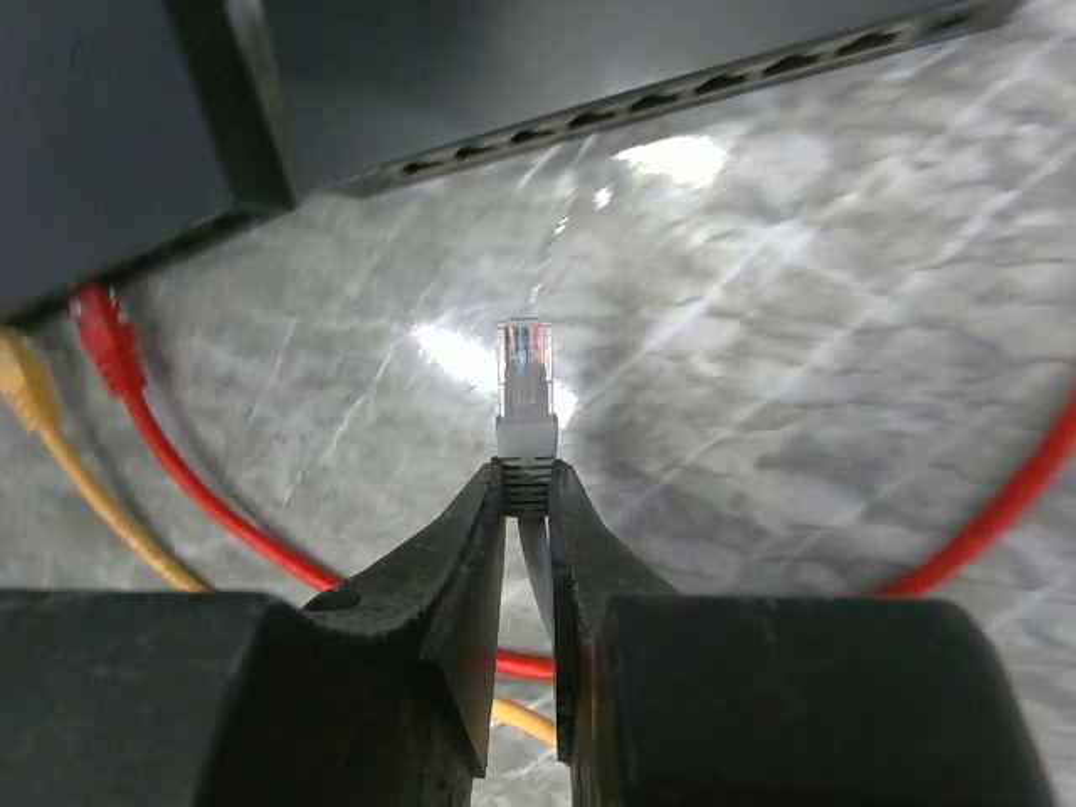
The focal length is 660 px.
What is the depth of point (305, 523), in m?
0.21
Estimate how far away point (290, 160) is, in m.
0.19
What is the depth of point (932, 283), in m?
0.15
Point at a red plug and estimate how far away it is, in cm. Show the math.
Location: (106, 335)
Endpoints: (81, 290), (140, 394)
Apparent size = √((140 − 81)² + (394 − 290)²) = 120 px
Actual size ≈ 3.5 cm
Depth = focal length × actual size / apparent size = 660 × 3.5 / 120 = 19.2 cm
